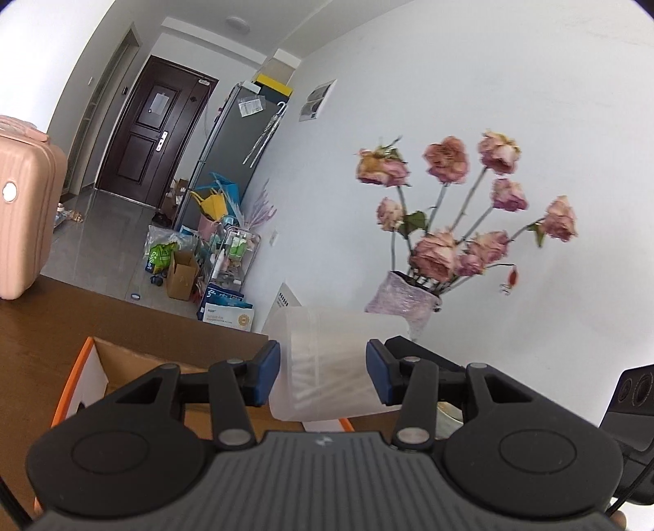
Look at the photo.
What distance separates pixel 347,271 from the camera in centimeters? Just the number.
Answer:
122
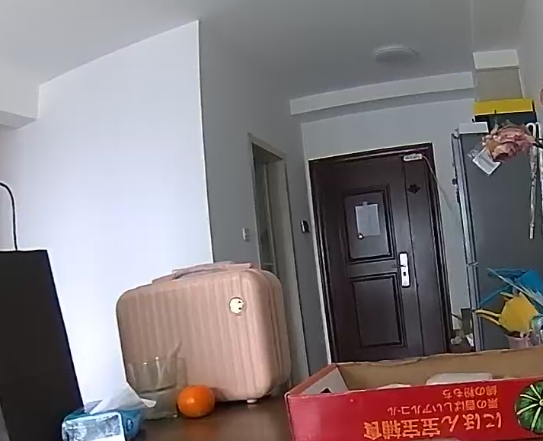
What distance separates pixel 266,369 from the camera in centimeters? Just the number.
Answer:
98
